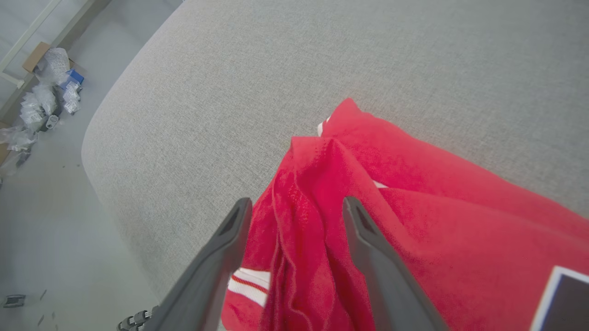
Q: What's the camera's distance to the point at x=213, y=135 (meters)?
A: It's 0.226 meters away.
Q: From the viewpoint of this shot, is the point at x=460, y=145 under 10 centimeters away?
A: No
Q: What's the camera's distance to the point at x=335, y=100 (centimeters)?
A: The point at x=335, y=100 sits about 19.4 centimeters away.
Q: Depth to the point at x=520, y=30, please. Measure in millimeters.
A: Estimated at 173 millimeters.
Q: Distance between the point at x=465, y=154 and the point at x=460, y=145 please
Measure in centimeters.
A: About 0.6 centimeters apart.
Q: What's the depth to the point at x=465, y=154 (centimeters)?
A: Estimated at 14.5 centimeters.
